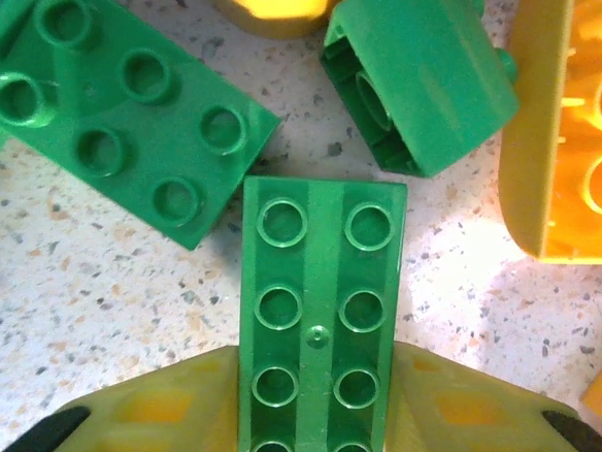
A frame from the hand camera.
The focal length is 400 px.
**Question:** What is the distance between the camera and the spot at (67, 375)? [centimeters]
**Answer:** The depth of the spot at (67, 375) is 10.3 centimetres.

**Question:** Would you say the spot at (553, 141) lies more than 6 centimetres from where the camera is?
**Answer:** Yes

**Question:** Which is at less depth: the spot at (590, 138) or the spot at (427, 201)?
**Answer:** For the spot at (590, 138) versus the spot at (427, 201), closer to the camera is the spot at (590, 138).

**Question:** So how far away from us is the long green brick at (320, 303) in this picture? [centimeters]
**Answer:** Judging by eye, the long green brick at (320, 303) is 8.0 centimetres from the camera.

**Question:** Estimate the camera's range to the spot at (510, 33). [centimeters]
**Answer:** The estimated depth of the spot at (510, 33) from the camera is 9.1 centimetres.

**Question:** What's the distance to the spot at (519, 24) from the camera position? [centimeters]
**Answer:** From the lens, the spot at (519, 24) is about 8.8 centimetres away.

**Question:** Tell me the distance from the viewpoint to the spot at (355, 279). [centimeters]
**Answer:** The range from the camera to the spot at (355, 279) is 7.9 centimetres.

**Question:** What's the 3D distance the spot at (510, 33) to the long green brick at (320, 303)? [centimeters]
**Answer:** Measured point to point, the spot at (510, 33) and the long green brick at (320, 303) are 7.6 centimetres apart.

